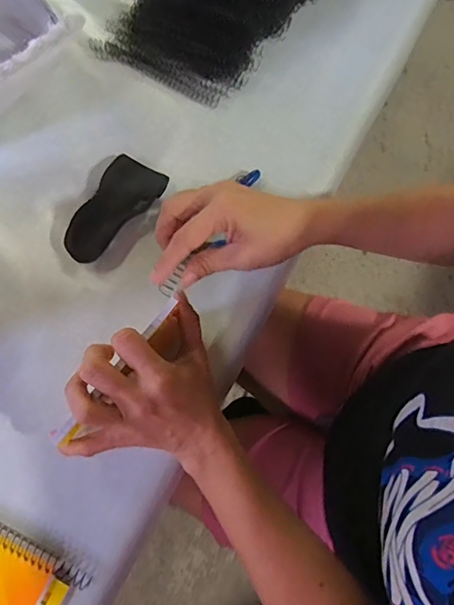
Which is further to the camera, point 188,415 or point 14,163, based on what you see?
point 14,163

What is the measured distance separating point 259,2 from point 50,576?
57.4 centimetres

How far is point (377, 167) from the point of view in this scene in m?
1.41

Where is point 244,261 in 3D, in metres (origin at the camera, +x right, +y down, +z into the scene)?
(0.013, -0.031, 0.337)

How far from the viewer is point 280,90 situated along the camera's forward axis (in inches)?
19.34

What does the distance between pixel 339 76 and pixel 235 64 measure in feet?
0.40

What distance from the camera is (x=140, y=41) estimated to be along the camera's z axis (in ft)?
1.61

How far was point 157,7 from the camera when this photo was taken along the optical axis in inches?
19.31

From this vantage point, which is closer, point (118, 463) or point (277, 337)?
point (118, 463)

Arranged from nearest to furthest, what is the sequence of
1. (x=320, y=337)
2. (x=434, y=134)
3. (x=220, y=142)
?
(x=220, y=142)
(x=320, y=337)
(x=434, y=134)

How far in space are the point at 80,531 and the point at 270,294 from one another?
26.0 cm

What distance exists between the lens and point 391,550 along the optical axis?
297 millimetres

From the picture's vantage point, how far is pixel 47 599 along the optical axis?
1.112 feet

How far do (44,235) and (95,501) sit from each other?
0.816 feet

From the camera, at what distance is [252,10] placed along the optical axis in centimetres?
47.2

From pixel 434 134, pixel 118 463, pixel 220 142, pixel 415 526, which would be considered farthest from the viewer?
pixel 434 134

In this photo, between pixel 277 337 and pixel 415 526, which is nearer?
pixel 415 526

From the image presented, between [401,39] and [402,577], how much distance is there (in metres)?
0.58

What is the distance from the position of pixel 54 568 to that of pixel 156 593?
83.7cm

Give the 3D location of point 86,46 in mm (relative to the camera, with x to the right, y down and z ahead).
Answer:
(-155, -282, 487)

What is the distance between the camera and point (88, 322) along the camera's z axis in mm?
410

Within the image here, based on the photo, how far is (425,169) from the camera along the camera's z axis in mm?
1402

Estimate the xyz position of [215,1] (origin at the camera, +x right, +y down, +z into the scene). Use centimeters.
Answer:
(-1.2, -32.5, 47.7)
